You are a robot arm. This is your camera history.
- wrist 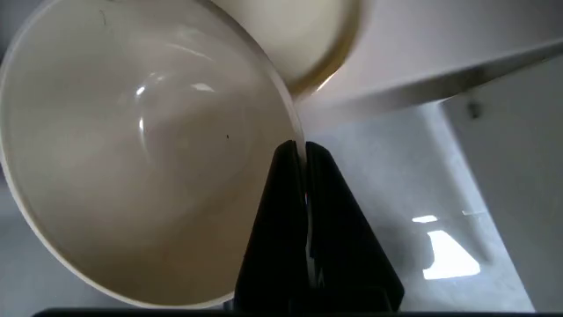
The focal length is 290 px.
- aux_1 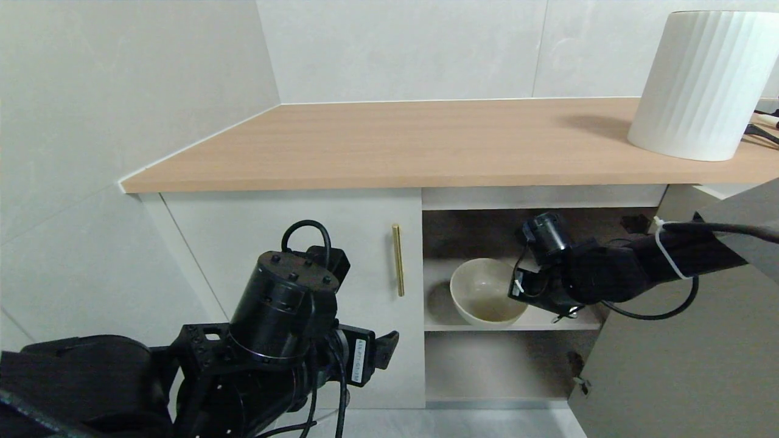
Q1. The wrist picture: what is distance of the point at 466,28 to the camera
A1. Its depth is about 20 centimeters.

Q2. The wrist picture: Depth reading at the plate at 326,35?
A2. Roughly 23 centimeters.

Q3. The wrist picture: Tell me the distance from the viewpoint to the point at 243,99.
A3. I'd say 16 centimeters.

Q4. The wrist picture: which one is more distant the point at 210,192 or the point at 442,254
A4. It would be the point at 442,254.

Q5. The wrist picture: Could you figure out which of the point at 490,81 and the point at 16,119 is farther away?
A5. That's the point at 490,81.

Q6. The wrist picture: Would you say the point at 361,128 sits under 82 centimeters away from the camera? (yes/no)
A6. yes

